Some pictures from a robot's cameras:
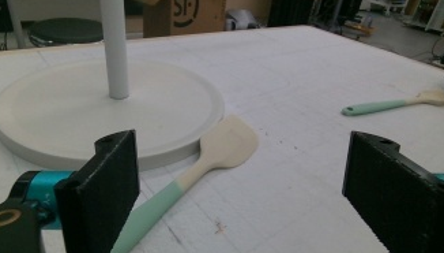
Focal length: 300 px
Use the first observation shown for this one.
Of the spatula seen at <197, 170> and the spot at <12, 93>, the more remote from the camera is the spot at <12, 93>.
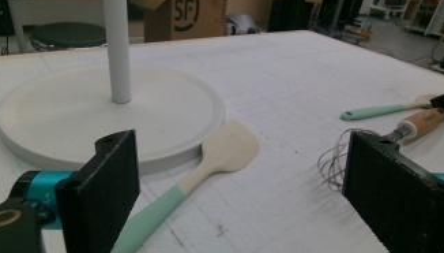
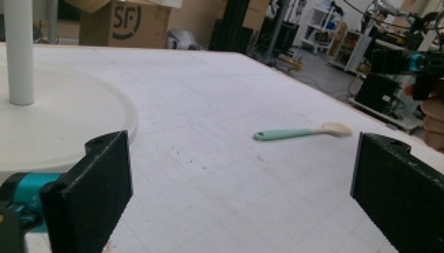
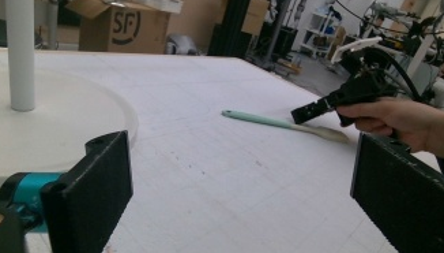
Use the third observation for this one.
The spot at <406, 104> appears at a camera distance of three hundred one centimetres.
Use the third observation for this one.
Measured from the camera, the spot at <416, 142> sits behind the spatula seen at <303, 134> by fourteen centimetres.
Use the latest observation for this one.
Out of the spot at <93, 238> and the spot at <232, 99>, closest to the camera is the spot at <93, 238>.
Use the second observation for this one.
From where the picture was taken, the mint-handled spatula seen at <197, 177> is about twenty-two centimetres away.
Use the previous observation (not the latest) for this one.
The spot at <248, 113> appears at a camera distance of forty-three centimetres.
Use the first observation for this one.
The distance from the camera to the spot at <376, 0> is four hundred nineteen centimetres.
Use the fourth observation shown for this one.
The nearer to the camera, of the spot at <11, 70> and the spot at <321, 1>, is the spot at <11, 70>.
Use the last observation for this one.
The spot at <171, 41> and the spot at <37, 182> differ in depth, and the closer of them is the spot at <37, 182>.
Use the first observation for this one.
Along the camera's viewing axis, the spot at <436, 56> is two hundred ninety-four centimetres out.
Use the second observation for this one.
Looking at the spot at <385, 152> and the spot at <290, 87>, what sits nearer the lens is the spot at <385, 152>.
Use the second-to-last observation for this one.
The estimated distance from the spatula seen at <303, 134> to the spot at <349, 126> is fifteen centimetres.
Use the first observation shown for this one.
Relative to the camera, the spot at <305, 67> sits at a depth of forty-seven centimetres.
